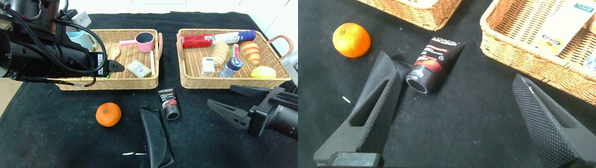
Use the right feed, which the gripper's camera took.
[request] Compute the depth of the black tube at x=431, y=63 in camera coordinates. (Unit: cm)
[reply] About 27.0 centimetres
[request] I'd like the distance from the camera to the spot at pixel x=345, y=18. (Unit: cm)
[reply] About 42.4 centimetres
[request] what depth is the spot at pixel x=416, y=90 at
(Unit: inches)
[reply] About 11.3 inches
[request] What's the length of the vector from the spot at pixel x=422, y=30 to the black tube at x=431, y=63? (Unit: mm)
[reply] About 120 millimetres
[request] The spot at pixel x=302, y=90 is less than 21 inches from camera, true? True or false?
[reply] True
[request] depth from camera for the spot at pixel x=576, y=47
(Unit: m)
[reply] About 0.260 metres
